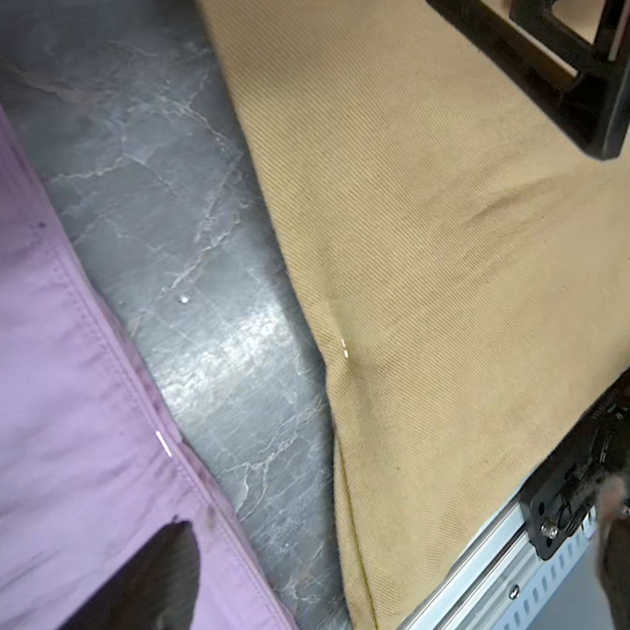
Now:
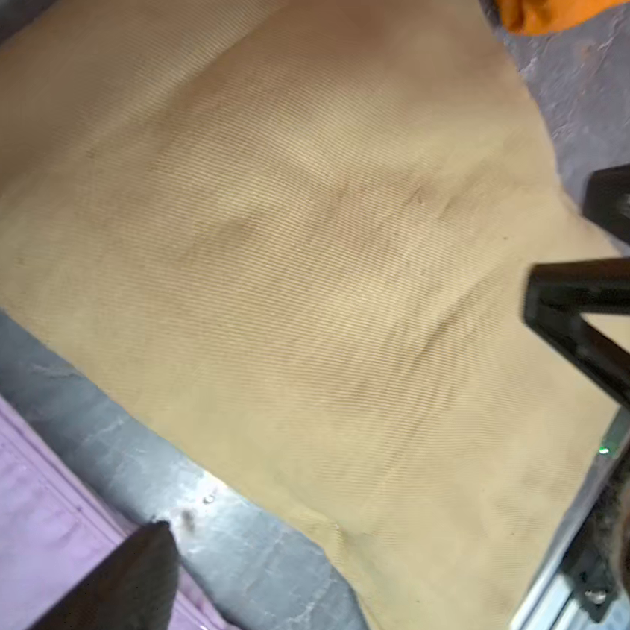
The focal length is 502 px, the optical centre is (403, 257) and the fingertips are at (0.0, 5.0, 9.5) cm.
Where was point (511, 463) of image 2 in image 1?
[509, 384]
